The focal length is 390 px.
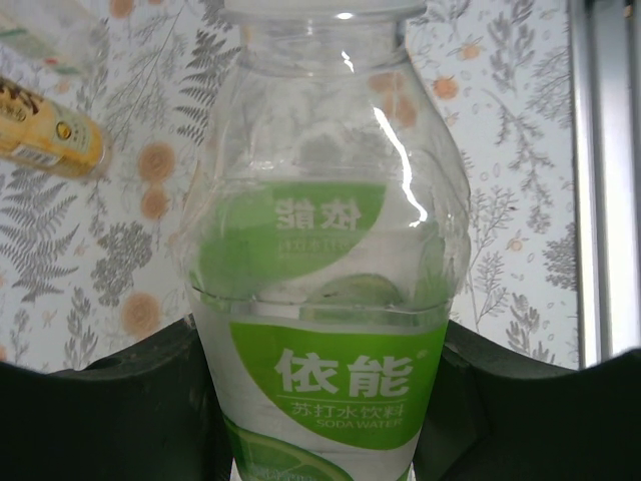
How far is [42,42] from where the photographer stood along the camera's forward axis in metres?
0.34

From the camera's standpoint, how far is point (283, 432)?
0.282 feet

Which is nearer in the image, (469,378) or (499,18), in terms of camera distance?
(469,378)

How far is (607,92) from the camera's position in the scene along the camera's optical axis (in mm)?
316

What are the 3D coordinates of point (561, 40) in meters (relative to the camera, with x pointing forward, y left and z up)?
(0.325, -0.205, 0.168)

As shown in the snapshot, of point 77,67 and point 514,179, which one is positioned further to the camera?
point 77,67

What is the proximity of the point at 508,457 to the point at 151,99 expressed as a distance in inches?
16.46

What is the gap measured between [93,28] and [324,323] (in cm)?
45.9

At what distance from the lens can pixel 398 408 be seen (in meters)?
0.08

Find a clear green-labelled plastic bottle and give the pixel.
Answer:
[326, 252]

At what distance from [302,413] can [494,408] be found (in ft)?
0.12

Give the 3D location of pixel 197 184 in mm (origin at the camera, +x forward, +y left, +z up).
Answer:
(357, 108, 51)

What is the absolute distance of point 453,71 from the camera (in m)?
0.34

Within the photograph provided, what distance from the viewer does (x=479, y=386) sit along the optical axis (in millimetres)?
68

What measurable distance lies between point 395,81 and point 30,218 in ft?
1.27

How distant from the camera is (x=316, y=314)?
0.07m

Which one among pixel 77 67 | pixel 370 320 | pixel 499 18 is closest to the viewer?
pixel 370 320

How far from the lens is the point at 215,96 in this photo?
376 millimetres
